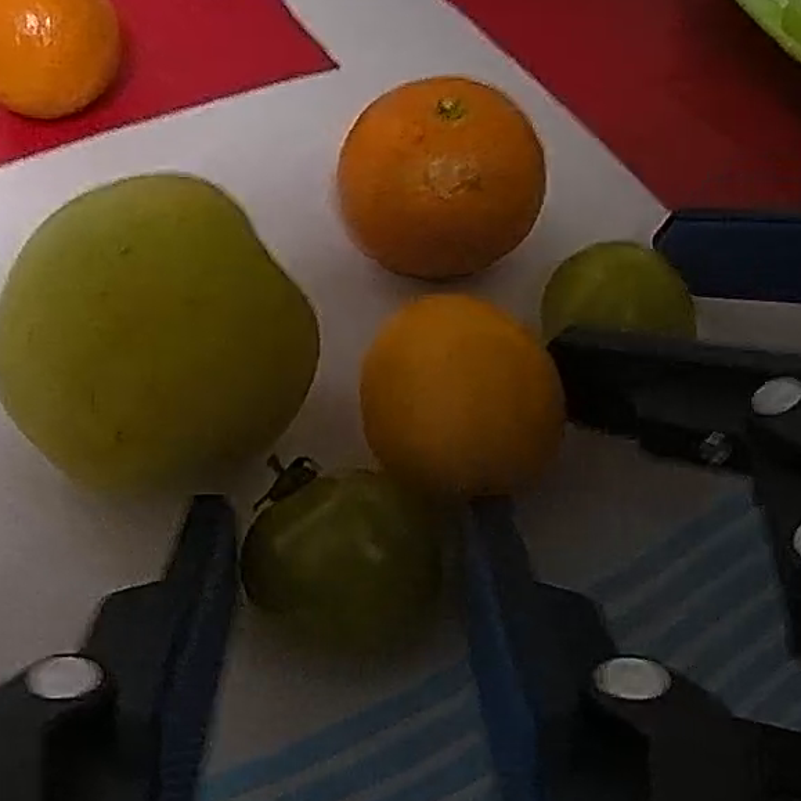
In which direction, left or right, would the large green fruit at (x=151, y=346) travel across the frame if it were brought toward the middle?
Answer: Right
Cropping away the half of the image without the large green fruit at (x=151, y=346), which half would be kept, left or right?
Answer: Left
